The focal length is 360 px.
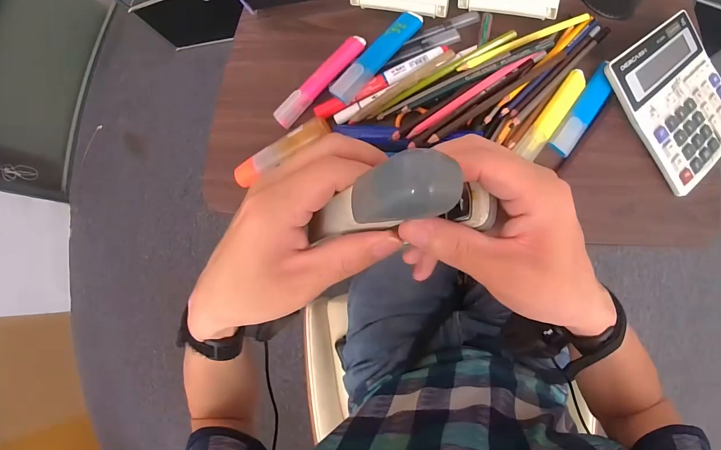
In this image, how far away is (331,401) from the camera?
0.638 meters

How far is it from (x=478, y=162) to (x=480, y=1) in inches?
9.05

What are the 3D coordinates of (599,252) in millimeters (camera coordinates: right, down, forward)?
(734, 109, 945)

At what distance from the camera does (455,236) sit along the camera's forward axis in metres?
0.180

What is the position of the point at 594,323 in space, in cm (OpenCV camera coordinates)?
(14.3, 6.9, 18.8)

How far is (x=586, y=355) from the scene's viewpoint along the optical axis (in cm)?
20.6

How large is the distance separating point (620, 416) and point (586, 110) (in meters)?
0.311

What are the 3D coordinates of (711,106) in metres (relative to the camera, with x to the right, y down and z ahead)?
(0.373, -0.118, 0.233)

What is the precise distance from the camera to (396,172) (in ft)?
0.553

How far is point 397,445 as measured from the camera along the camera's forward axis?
282 mm

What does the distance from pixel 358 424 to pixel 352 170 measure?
0.270 metres

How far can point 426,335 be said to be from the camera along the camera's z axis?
483 millimetres

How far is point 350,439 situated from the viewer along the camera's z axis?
30.7 cm

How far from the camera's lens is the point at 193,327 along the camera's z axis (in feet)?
0.757

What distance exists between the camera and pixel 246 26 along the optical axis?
1.239 feet

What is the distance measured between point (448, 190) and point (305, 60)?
10.94 inches

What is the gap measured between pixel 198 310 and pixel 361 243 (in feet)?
0.410
